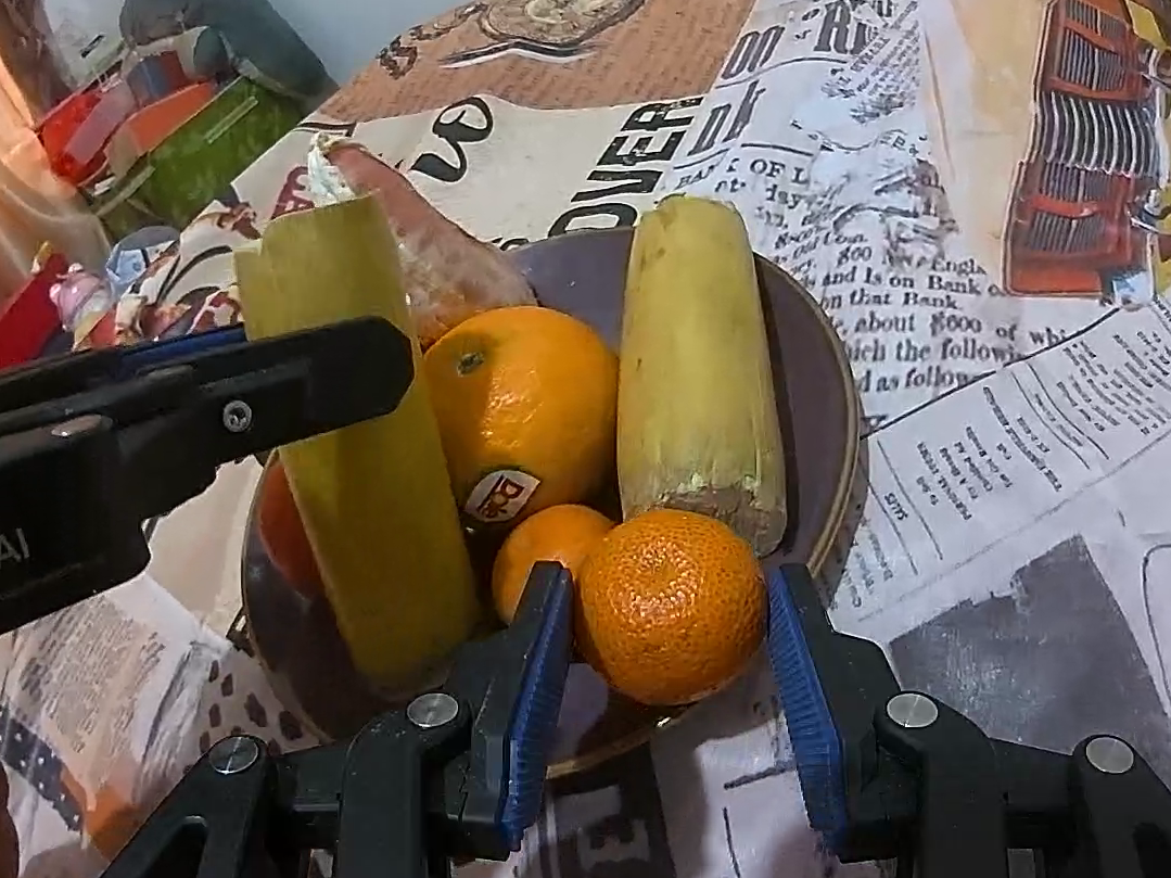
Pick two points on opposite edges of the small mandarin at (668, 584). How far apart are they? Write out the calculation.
Physical size ≈ 3.6 cm
Endpoints: (661, 509), (680, 707)
Size in pixels = √((680 - 661)² + (707 - 509)²) = 199 px
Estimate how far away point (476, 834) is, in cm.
6.4
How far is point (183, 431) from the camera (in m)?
0.08
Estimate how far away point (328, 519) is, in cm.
12.9
